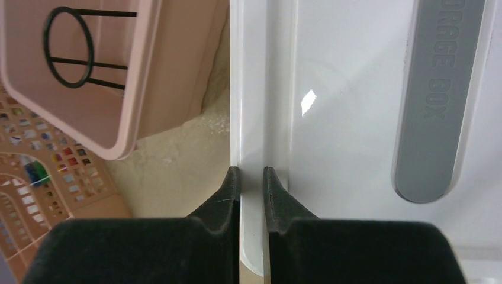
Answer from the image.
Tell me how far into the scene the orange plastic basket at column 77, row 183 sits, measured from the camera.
17.1 inches
